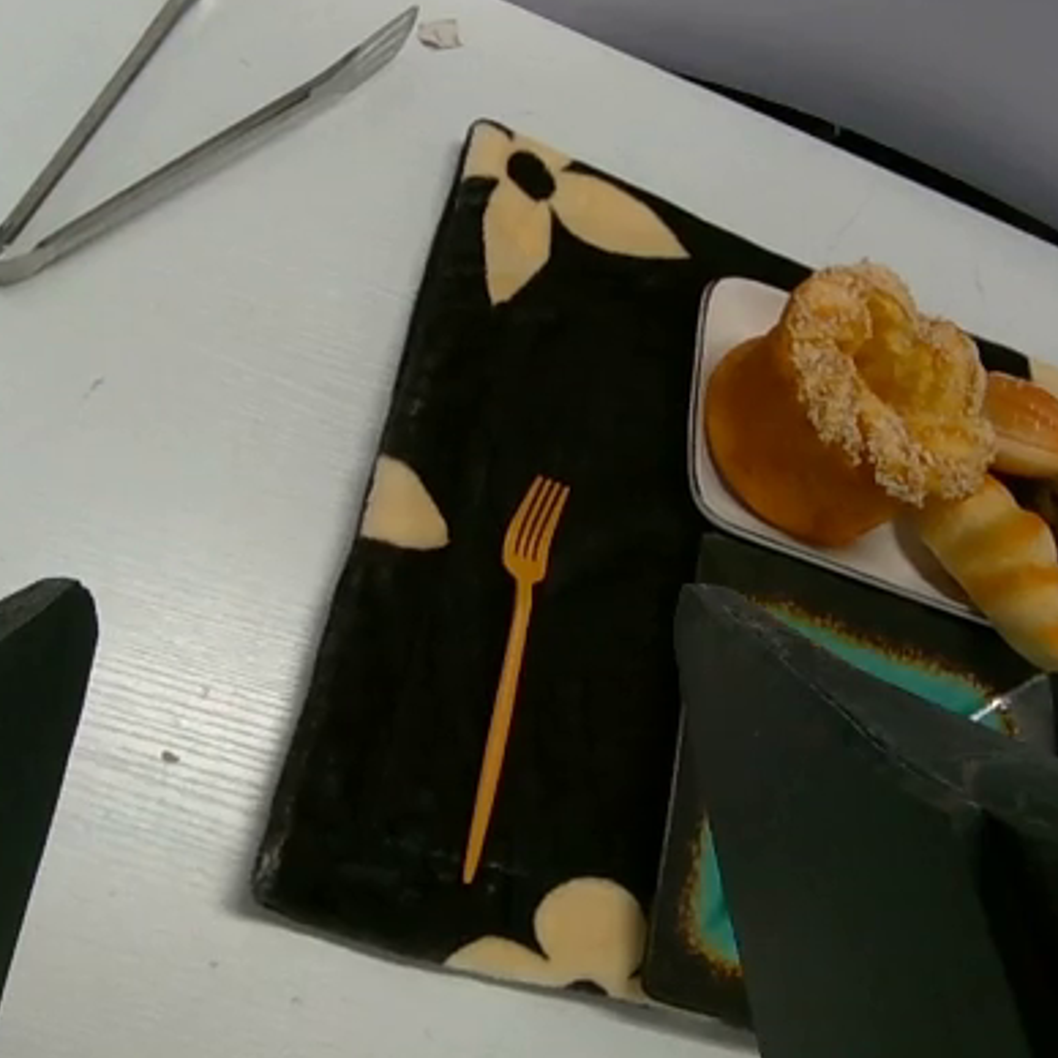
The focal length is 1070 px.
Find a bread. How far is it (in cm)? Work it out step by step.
Pixel: (993, 543)
Endpoints: (976, 607), (1055, 543)
Span in the image = √((1055 − 976)² + (607 − 543)²) = 102 px
Physical span ≈ 5.0 cm
Depth = focal length × physical span ÷ span in the image = 1070 × 5.0 ÷ 102 = 52.5 cm
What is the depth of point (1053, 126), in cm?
67.3
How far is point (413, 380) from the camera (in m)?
0.50
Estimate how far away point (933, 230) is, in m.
0.69
